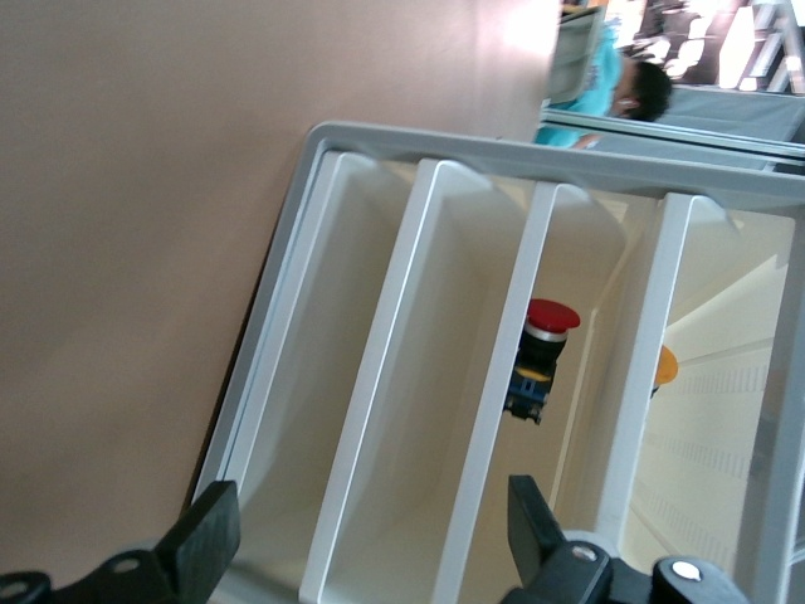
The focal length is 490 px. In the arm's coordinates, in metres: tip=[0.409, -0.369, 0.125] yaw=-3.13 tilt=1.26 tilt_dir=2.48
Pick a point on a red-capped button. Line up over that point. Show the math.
Red-capped button: at (544, 360)
Spot straight below the gripper: (93, 383)
Offset right in the image ~ 0.160 m
Offset up in the image ~ -0.083 m, after correcting for the viewing angle (in raw pixels, the point is above the landing spot)
Image right, in the arm's axes = (cos(yaw), sin(yaw)) = (cos(-3.13), sin(-3.13)) = (-1.000, -0.012)
Image up, in the arm's axes = (-sin(yaw), cos(yaw)) = (0.012, -1.000)
Move = offset right * image right + offset up * image up = 0.160 * (-1.000, -0.012) + (-0.083) * (0.012, -1.000) = (-0.161, 0.081) m
New position = tip + move = (0.409, -0.369) + (-0.161, 0.081) = (0.248, -0.288) m
Distance to move = sqrt((-0.161)**2 + 0.081**2) = 0.180 m
Lined up before moving (within 0.02 m)? 0.180 >= 0.02, so no
